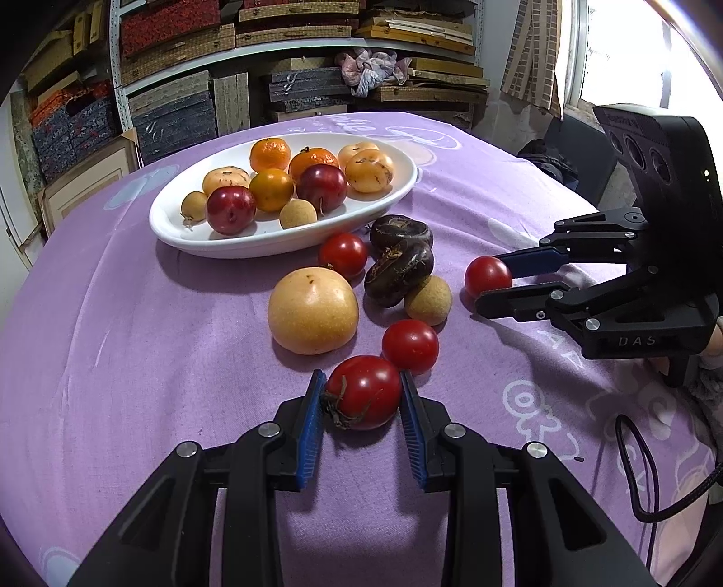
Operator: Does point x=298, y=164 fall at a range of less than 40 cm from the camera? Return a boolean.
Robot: true
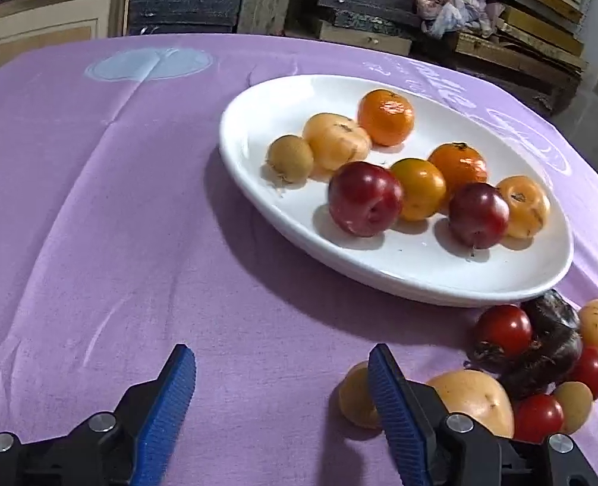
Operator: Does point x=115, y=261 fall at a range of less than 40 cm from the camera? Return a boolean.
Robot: true
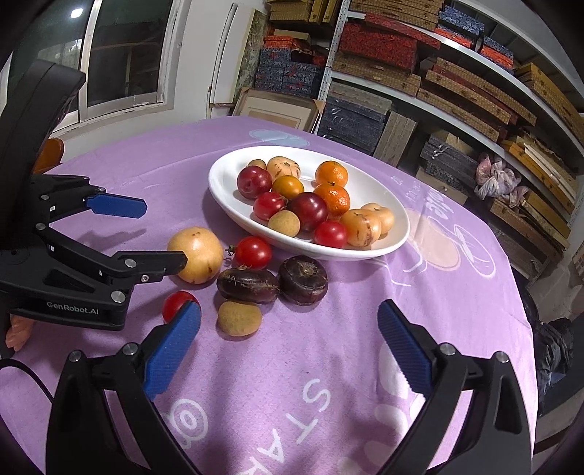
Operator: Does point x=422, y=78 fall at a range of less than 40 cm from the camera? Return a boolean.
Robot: false
